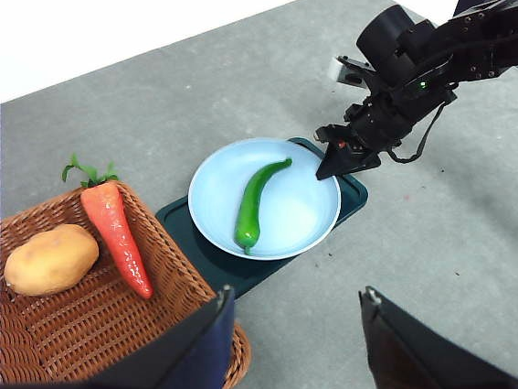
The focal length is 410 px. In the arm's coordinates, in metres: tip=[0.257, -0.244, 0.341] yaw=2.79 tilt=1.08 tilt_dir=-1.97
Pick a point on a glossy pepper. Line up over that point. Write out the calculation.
Glossy pepper: pixel (247, 235)
Going straight down, the gripper lands: below the picture
Gap right in the picture ≈ -0.041 m
Gap up in the picture ≈ 0.249 m
Picture right, in the arm's axes = (cos(yaw), sin(yaw)) = (cos(2.79), sin(2.79)) = (-0.939, 0.344)
Picture up, in the arm's axes = (-sin(yaw), cos(yaw)) = (-0.344, -0.939)
Move = gap right * picture right + gap up * picture up = -0.041 * (-0.939, 0.344) + 0.249 * (-0.344, -0.939) = (-0.047, -0.248) m
New position = tip + move = (0.257, -0.244) + (-0.047, -0.248) = (0.210, -0.492) m
Distance to move = sqrt((-0.047)^2 + (-0.248)^2) = 0.252 m
Lined up before the move (within 0.02 m)? 0.252 >= 0.02, so no
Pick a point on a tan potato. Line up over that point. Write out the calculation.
Tan potato: pixel (56, 258)
Going straight down, the gripper lands: below the picture
Gap right in the picture ≈ -0.225 m
Gap up in the picture ≈ 0.178 m
Picture right, in the arm's axes = (cos(yaw), sin(yaw)) = (cos(2.79), sin(2.79)) = (-0.939, 0.344)
Picture up, in the arm's axes = (-sin(yaw), cos(yaw)) = (-0.344, -0.939)
Move = gap right * picture right + gap up * picture up = -0.225 * (-0.939, 0.344) + 0.178 * (-0.344, -0.939) = (0.150, -0.245) m
New position = tip + move = (0.257, -0.244) + (0.150, -0.245) = (0.407, -0.489) m
Distance to move = sqrt(0.150^2 + (-0.245)^2) = 0.287 m
Lined up before the move (within 0.02 m)? 0.287 >= 0.02, so no
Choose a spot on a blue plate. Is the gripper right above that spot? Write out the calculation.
Blue plate: pixel (299, 205)
Going straight down, the gripper lands: below the picture
Gap right in the picture ≈ 0.024 m
Gap up in the picture ≈ 0.323 m
Picture right, in the arm's axes = (cos(yaw), sin(yaw)) = (cos(2.79), sin(2.79)) = (-0.939, 0.344)
Picture up, in the arm's axes = (-sin(yaw), cos(yaw)) = (-0.344, -0.939)
Move = gap right * picture right + gap up * picture up = 0.024 * (-0.939, 0.344) + 0.323 * (-0.344, -0.939) = (-0.134, -0.295) m
New position = tip + move = (0.257, -0.244) + (-0.134, -0.295) = (0.123, -0.539) m
Distance to move = sqrt((-0.134)^2 + (-0.295)^2) = 0.324 m
Lined up (within 0.02 m)? 0.324 >= 0.02, so no
